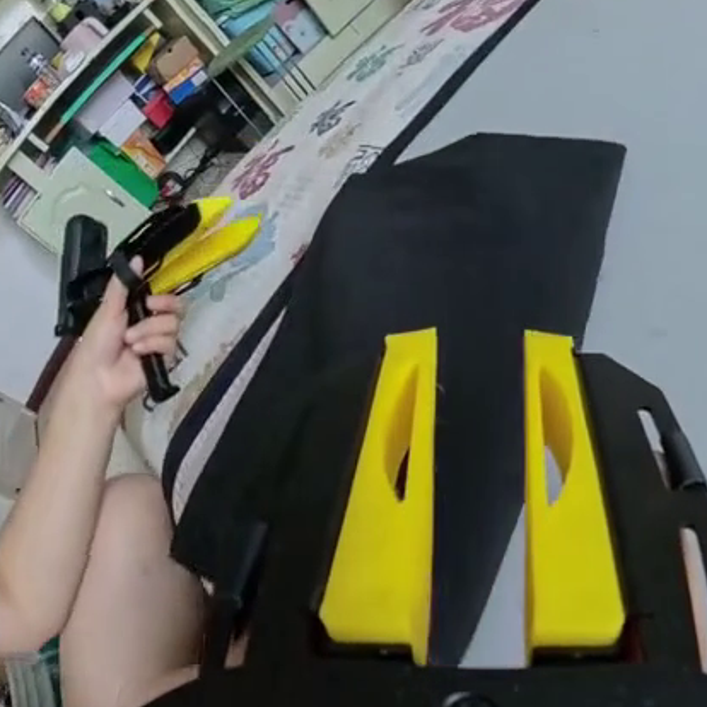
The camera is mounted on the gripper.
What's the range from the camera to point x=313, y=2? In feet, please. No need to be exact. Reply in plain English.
Point x=313, y=2 sits 9ft from the camera.
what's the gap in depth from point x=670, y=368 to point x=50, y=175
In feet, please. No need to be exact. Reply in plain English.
The front-to-back separation from point x=670, y=368 back to point x=50, y=175 is 8ft.
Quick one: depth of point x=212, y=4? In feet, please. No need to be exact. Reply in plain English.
The distance between the camera and point x=212, y=4 comes out to 9ft.
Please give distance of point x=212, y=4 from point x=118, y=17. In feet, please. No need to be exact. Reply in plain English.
Taking depth into account, point x=212, y=4 and point x=118, y=17 are 2ft apart.
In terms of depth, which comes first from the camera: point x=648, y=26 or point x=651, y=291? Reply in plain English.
In the comparison between point x=648, y=26 and point x=651, y=291, the closer to the camera is point x=651, y=291.
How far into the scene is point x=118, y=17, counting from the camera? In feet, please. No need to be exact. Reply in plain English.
In camera coordinates, point x=118, y=17 has a depth of 8ft.
